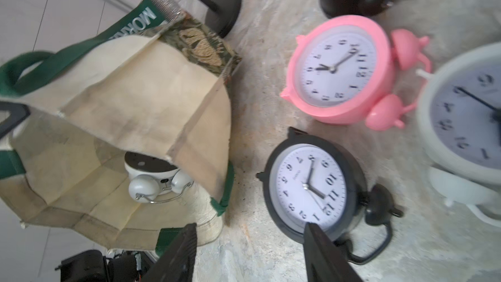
Question: Sliding the white alarm clock located at [473, 102] straight sideways in the image until it meets the black clock located at [312, 177], which direction would it travel: right or left?
Answer: Left.

Question: If y counts upward from the bottom of the image, does max(y of the white alarm clock located at [473, 102], y of the black clock located at [312, 177]) equal the y of the white alarm clock located at [473, 102]?
Answer: Yes.

Question: If the arms must not cross, with one working from the image's left and the other from its right, which object goes to the left arm, the black clock located at [312, 177] or the white alarm clock located at [473, 102]?
Answer: The black clock.

Question: Which of the black clock located at [312, 177] or the white alarm clock located at [473, 102] would a wiper moving upward from the image's bottom border reach sooner?
Answer: The black clock.

